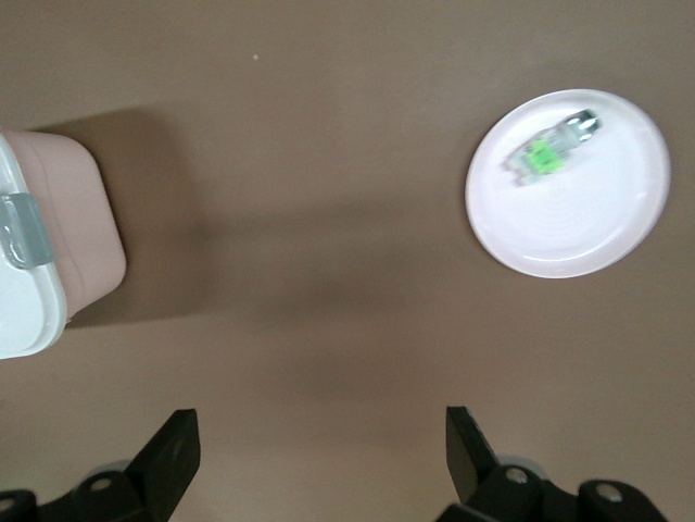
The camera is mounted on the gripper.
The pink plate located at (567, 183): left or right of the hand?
Right for the pink plate located at (567, 183).
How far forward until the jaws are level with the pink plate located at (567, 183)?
0.274 metres from the fingertips.
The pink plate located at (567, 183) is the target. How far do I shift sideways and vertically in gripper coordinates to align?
It's 0.235 metres right and 0.109 metres up in the gripper's frame.
